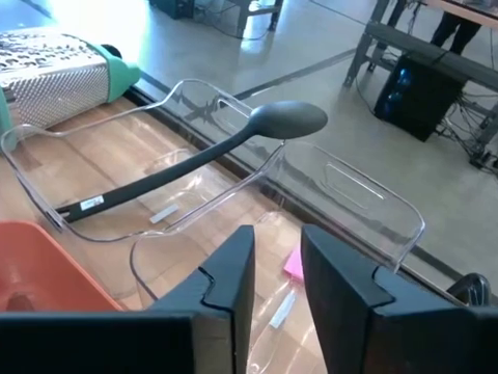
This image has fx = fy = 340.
measured fingertip distance to the black spoon at pixel (231, 140): 30.1 cm
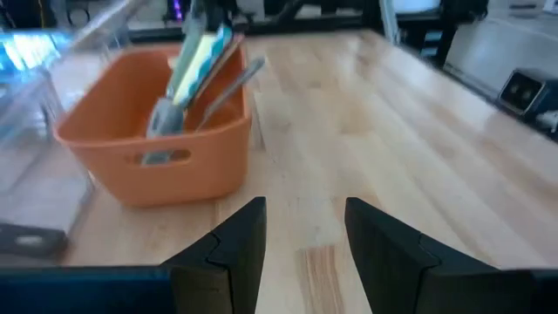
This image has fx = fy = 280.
measured fingertip distance to the tray at pixel (158, 140): 12.9 cm
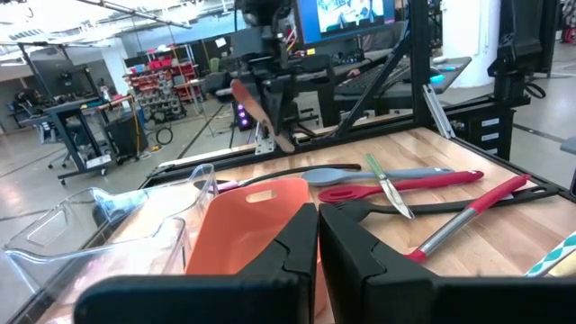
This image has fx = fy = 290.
measured fingertip distance to the utensil at pixel (262, 113): 32.3 cm
